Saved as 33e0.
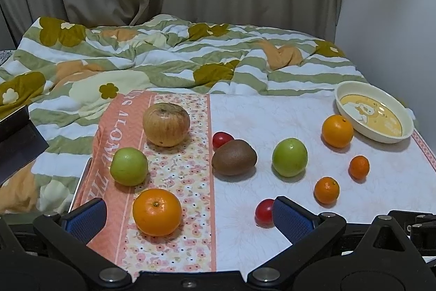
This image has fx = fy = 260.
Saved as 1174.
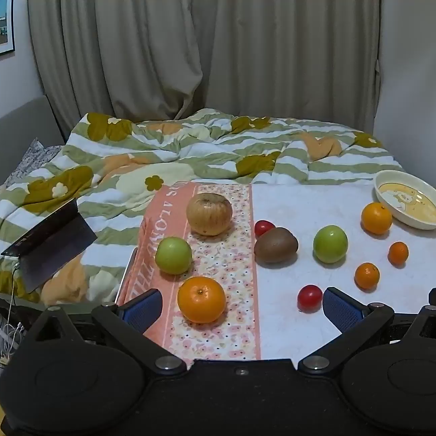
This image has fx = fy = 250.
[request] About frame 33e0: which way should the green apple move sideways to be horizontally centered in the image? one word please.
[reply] right
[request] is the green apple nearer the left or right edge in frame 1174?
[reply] right
